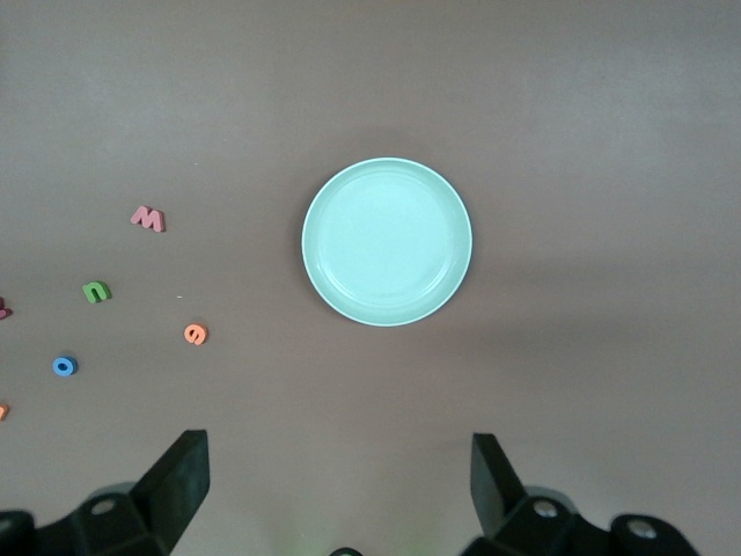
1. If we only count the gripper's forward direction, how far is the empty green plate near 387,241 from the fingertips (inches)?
15.3
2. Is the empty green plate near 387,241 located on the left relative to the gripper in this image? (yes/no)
no
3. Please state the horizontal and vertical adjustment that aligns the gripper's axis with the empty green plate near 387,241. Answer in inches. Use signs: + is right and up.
[1.2, 2.4]
